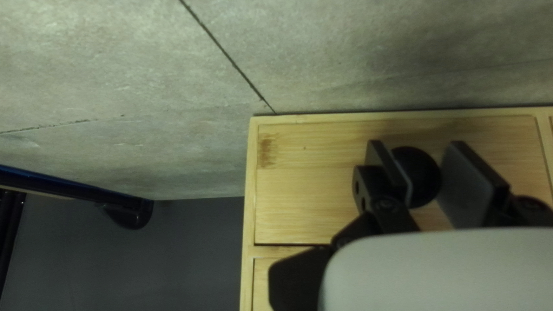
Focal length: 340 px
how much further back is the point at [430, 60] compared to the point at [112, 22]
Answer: 0.021 m.
